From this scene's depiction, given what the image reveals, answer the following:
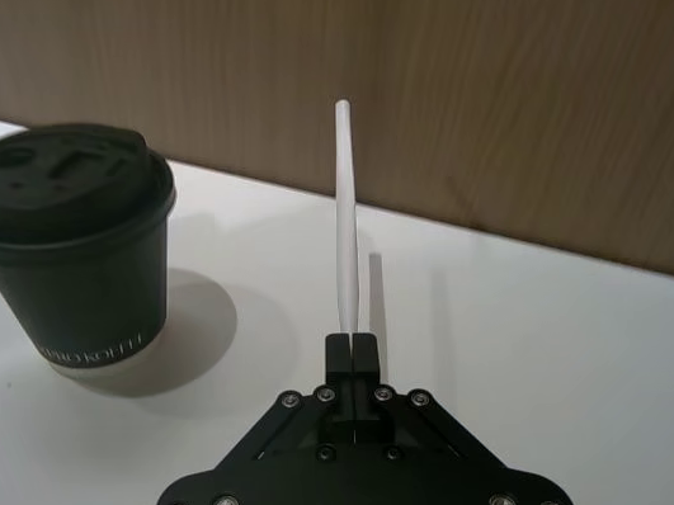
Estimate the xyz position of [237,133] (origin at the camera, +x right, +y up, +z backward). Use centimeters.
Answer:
(-7.8, 9.3, -38.7)

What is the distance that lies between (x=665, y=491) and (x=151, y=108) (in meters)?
0.407

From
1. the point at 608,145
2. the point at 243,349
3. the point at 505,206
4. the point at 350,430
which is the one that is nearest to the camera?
the point at 350,430

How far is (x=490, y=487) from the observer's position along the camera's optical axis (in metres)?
0.107

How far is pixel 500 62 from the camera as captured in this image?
30.7 centimetres

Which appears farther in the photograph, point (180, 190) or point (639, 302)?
point (180, 190)

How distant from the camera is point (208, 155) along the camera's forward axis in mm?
407

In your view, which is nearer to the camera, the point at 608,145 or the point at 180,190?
the point at 608,145

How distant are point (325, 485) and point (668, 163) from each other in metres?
0.319

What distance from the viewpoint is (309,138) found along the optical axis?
37.5cm

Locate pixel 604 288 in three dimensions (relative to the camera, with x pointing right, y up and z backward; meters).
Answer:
(0.181, -0.024, -0.344)

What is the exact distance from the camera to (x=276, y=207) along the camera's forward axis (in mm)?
376

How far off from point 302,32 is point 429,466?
291mm

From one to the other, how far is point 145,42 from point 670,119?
35.6 cm

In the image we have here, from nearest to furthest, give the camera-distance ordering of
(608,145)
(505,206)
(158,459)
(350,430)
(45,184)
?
(350,430) → (45,184) → (158,459) → (608,145) → (505,206)

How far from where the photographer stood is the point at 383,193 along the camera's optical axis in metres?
0.388

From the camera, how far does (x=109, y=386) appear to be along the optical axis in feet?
0.793

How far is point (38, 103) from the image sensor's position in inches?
16.46

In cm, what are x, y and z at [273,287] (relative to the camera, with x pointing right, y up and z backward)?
(-3.9, -2.1, -30.8)

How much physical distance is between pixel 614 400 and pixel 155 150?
376mm

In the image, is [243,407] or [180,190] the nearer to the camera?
[243,407]

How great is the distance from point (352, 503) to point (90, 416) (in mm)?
173

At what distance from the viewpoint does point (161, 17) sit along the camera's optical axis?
343 mm
